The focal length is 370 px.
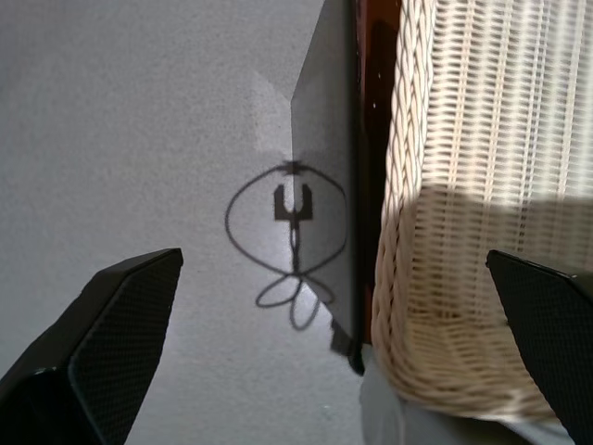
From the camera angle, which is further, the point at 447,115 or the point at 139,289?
the point at 447,115

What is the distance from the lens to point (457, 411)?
177 millimetres

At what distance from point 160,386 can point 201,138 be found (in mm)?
436

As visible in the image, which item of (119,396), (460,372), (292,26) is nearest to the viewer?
(119,396)

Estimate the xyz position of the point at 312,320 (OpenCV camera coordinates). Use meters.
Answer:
(0.033, 0.160, 0.616)

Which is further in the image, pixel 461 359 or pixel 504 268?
pixel 461 359

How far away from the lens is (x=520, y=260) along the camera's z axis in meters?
0.091

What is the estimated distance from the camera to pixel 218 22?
0.588 metres

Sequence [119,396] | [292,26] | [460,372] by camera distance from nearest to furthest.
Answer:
[119,396], [460,372], [292,26]

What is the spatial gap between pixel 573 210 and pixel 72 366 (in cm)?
28.9

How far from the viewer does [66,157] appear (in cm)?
61.8

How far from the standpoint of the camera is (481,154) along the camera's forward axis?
0.231 meters

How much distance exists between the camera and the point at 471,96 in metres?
0.227

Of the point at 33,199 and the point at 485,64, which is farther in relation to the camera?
the point at 33,199

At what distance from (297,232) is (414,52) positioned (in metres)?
0.445

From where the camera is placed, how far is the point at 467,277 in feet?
0.757

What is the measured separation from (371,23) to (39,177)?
0.634 metres

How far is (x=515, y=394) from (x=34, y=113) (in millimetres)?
763

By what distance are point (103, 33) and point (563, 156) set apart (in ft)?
2.224

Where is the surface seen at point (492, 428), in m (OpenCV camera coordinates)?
(0.123, 0.125, 0.220)

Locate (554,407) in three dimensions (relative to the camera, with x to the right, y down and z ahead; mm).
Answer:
(59, 41, 81)

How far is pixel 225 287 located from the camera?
622 millimetres

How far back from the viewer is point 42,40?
611 mm
